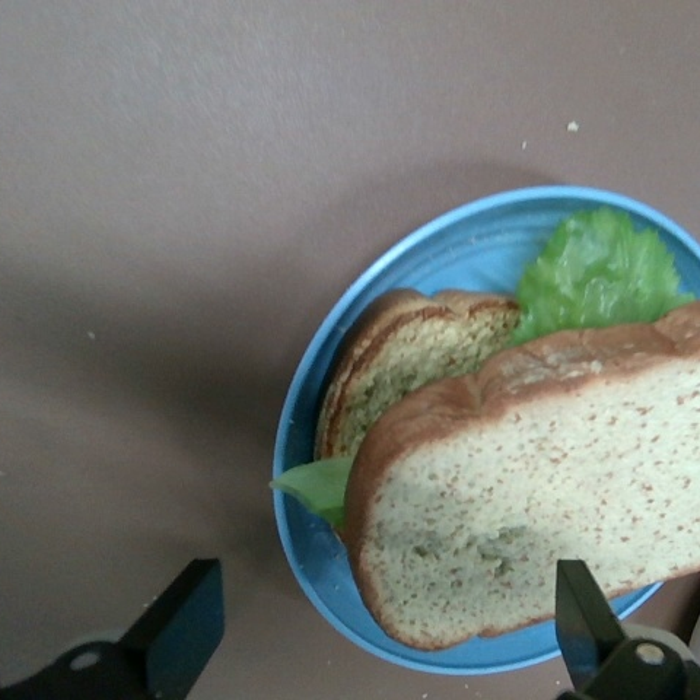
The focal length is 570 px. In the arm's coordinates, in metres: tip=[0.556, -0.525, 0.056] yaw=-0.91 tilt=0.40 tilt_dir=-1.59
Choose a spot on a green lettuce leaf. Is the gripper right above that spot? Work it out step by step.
Green lettuce leaf: at (601, 273)
Spot straight below the gripper: (390, 569)
Error right in the image ≈ 0.083 m
Error up in the image ≈ 0.076 m
Image right, in the arm's axes = (cos(yaw), sin(yaw)) = (cos(-0.91), sin(-0.91)) = (0.614, -0.790)
Image up, in the arm's axes = (-sin(yaw), cos(yaw)) = (0.790, 0.614)
Move = error right × image right + error up × image up = 0.083 × (0.614, -0.790) + 0.076 × (0.790, 0.614) = (0.111, -0.019) m
Target = tip + move = (0.556, -0.525) + (0.111, -0.019) = (0.667, -0.544) m
Length of the move = √(0.111² + (-0.019)²) = 0.113 m
Lined up (within 0.02 m)? 0.113 ≥ 0.02, so no
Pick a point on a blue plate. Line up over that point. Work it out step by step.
Blue plate: at (477, 247)
Spot straight below the gripper: (390, 569)
Error right in the image ≈ 0.049 m
Error up in the image ≈ 0.084 m
Image right, in the arm's axes = (cos(yaw), sin(yaw)) = (cos(-0.91), sin(-0.91)) = (0.614, -0.790)
Image up, in the arm's axes = (-sin(yaw), cos(yaw)) = (0.790, 0.614)
Move = error right × image right + error up × image up = 0.049 × (0.614, -0.790) + 0.084 × (0.790, 0.614) = (0.096, 0.013) m
Target = tip + move = (0.556, -0.525) + (0.096, 0.013) = (0.652, -0.512) m
Length of the move = √(0.096² + 0.013²) = 0.097 m
Lined up already (within 0.02 m)? 0.097 ≥ 0.02, so no
